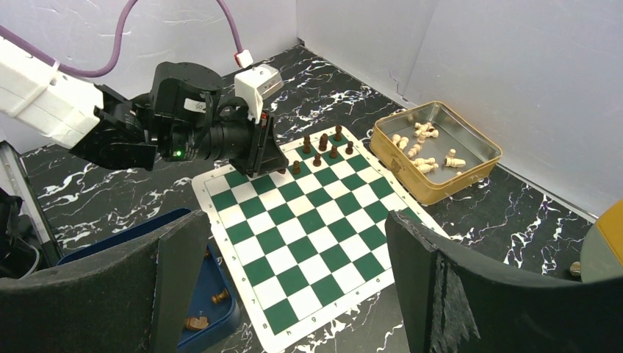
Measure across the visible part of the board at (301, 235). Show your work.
Actual size ≈ 33.0 cm
Edge pixels: (228, 268), (404, 191)
Size in pixels = √((404 − 228)² + (268 − 191)²) = 192 px
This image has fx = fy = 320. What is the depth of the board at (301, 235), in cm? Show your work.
Distance = focal length × actual size / size in pixels = 320 × 33.0 / 192 = 55.0 cm
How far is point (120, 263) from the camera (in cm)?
8.3
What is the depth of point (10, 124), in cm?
60.4
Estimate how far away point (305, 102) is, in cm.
74.3
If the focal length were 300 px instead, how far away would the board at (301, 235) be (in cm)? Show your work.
Distance = focal length × actual size / size in pixels = 300 × 33.0 / 192 = 51.6 cm
